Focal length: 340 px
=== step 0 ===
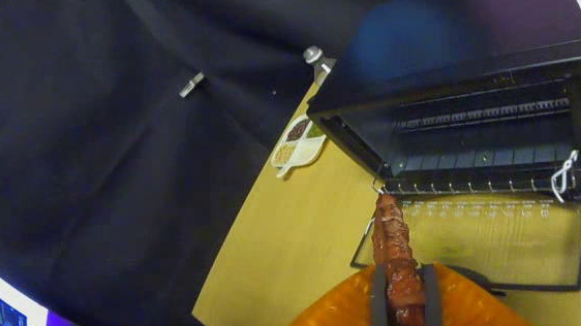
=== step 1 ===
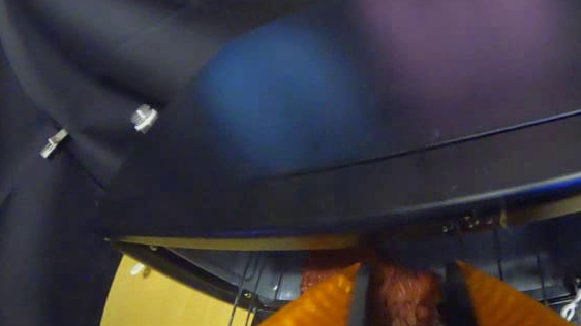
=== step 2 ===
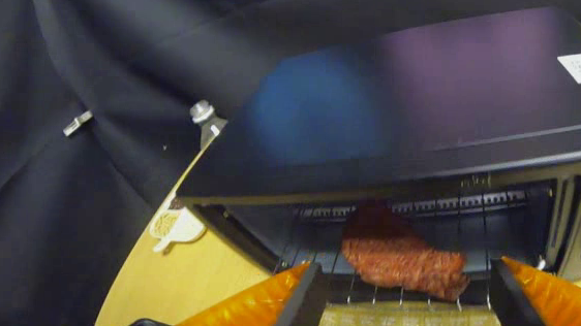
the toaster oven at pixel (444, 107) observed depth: 169 mm
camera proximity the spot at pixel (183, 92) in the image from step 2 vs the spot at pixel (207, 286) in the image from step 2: the spot at pixel (207, 286) in the image from step 2
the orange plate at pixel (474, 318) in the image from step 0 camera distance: 86 mm
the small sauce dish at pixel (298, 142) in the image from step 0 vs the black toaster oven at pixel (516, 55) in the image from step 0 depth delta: 507 mm
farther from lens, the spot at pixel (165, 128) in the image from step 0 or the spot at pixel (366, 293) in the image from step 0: the spot at pixel (165, 128) in the image from step 0
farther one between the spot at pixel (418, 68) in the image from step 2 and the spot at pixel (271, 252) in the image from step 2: the spot at pixel (271, 252) in the image from step 2
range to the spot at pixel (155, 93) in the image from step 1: 761 mm
